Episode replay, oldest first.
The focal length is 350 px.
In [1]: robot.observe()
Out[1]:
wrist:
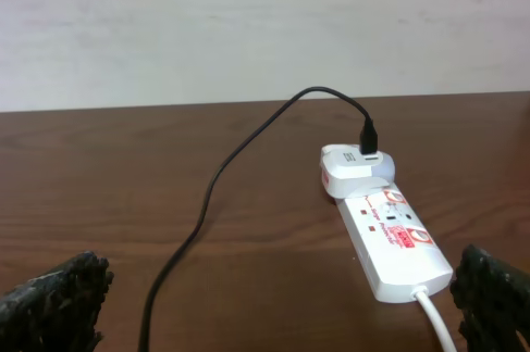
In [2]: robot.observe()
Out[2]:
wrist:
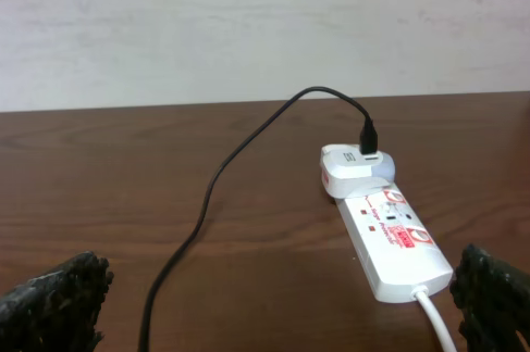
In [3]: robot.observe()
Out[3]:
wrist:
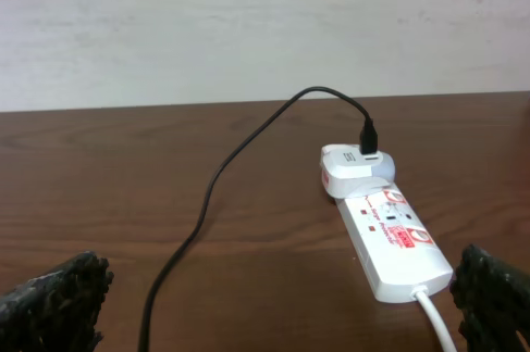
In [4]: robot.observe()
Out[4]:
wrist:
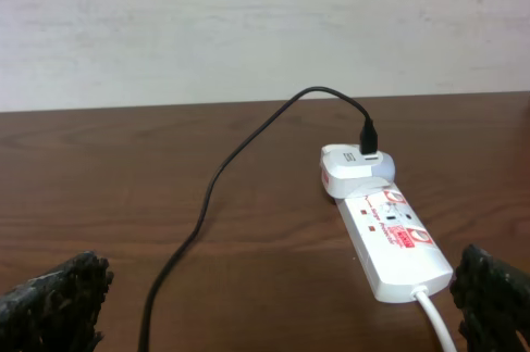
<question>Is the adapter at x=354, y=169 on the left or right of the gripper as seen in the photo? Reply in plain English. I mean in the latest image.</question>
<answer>Aligning the TCP with the adapter at x=354, y=169 requires a shift to the right.</answer>
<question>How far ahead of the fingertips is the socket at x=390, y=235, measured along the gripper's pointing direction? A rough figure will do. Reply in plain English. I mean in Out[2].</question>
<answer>The forward offset of the socket at x=390, y=235 from the gripper's fingertips along the gripper's axis is 7 in.</answer>
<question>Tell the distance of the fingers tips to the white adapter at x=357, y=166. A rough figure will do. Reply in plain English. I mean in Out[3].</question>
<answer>The Euclidean distance from the gripper fingertips to the white adapter at x=357, y=166 is 10 in.</answer>
